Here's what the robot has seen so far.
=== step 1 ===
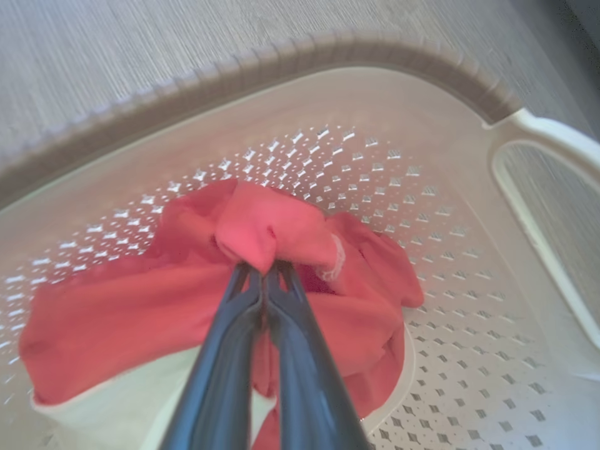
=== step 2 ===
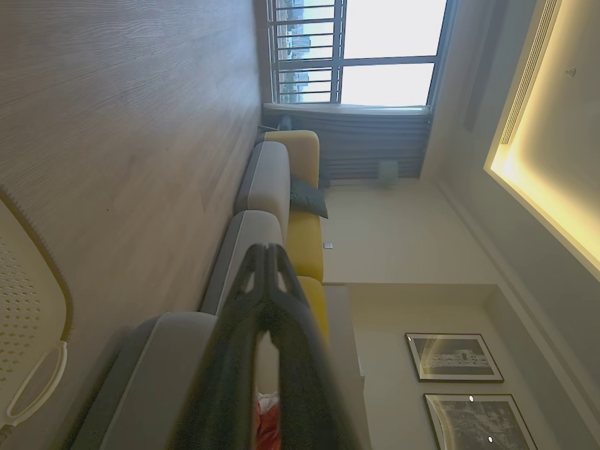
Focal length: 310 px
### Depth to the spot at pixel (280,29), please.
3.425 m.

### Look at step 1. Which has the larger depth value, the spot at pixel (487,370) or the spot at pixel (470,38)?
The spot at pixel (470,38).

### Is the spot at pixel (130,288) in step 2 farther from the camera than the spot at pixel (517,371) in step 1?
Yes.

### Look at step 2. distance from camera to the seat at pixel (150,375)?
0.650 m.

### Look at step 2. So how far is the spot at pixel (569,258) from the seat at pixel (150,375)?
2.957 m.

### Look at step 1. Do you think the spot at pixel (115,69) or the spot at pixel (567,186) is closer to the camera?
The spot at pixel (115,69).

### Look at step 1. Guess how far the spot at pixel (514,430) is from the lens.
0.163 m.

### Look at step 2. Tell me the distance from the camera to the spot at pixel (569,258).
2.425 m.

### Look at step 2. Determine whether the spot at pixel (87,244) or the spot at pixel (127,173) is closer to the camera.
The spot at pixel (87,244).

